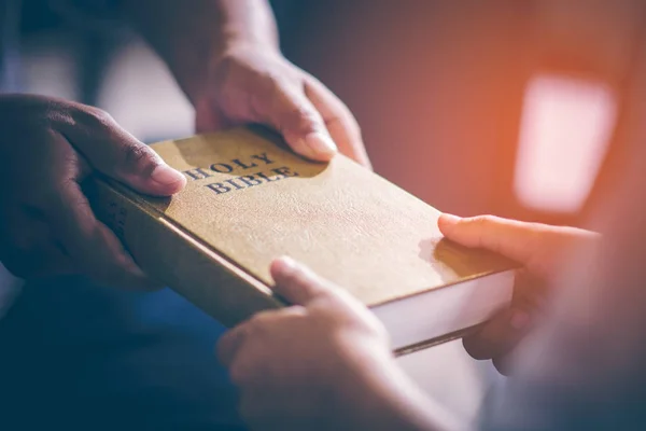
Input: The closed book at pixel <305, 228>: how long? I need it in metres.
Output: around 0.210 m
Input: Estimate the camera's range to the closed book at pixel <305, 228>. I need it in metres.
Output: around 0.499 m
